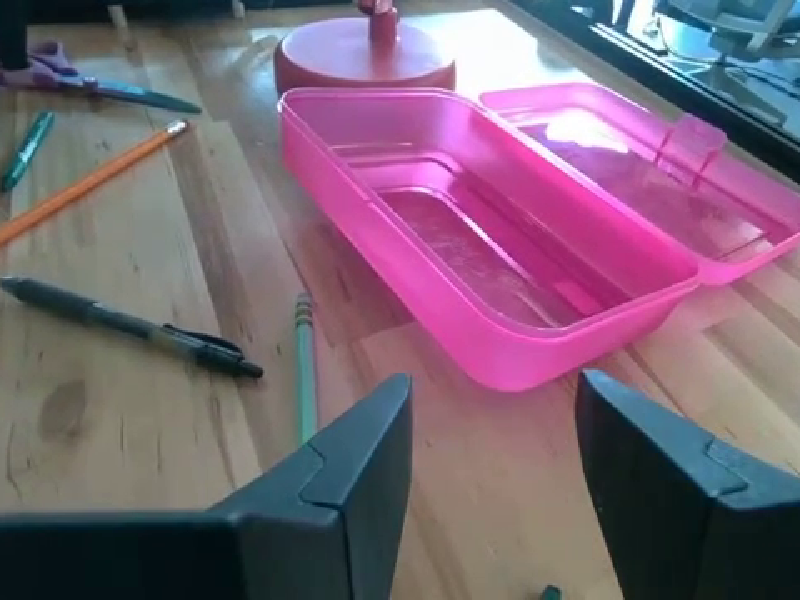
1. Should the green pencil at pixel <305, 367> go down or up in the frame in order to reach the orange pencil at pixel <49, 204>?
up
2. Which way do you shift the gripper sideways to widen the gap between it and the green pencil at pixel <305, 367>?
right
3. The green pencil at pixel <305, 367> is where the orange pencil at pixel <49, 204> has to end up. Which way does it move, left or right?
right
